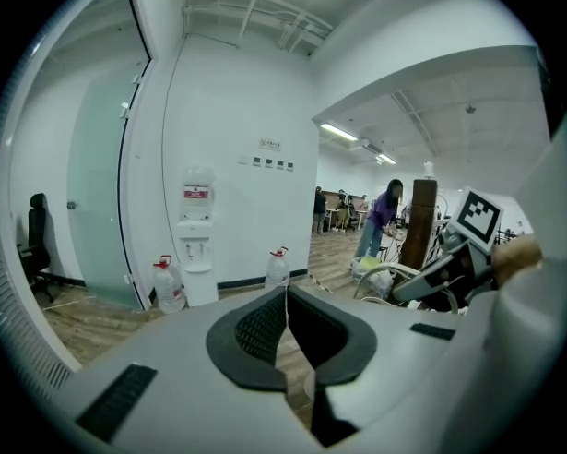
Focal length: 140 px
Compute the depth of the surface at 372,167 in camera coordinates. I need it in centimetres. 467
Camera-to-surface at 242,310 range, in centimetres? 7
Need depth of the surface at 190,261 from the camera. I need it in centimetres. 103
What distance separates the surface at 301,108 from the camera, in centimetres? 135
